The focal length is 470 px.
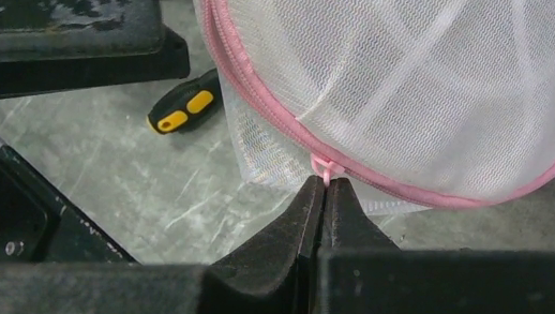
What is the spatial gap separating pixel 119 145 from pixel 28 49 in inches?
11.97

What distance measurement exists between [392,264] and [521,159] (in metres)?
0.124

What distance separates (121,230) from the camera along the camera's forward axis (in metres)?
0.359

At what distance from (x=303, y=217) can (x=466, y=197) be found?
6.4cm

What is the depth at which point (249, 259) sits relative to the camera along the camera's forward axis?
0.271 feet

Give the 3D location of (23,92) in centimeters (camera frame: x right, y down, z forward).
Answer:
(-7.4, -1.9, 14.9)

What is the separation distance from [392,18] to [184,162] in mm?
238

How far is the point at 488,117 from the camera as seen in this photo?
5.17 inches

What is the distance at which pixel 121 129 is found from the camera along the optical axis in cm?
38.0

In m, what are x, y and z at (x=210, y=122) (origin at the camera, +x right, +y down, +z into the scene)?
(-0.045, -0.024, 0.331)

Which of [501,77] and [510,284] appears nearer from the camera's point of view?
[510,284]

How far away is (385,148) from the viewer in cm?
13.1

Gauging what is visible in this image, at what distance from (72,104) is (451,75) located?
1.201 ft

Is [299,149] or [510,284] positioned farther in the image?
[299,149]

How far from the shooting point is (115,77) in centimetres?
15.1

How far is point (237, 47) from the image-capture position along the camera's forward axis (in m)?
0.130

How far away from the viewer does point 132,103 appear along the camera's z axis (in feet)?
1.241

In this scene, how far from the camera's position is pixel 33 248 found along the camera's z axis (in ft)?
1.293

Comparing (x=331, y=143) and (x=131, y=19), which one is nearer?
(x=131, y=19)

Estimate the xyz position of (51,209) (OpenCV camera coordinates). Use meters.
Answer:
(-0.178, 0.041, 0.404)

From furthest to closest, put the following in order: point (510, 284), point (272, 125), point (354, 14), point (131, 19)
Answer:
point (272, 125)
point (354, 14)
point (131, 19)
point (510, 284)

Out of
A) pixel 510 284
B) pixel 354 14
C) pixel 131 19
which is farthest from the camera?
pixel 354 14

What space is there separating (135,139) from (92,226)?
0.073 metres
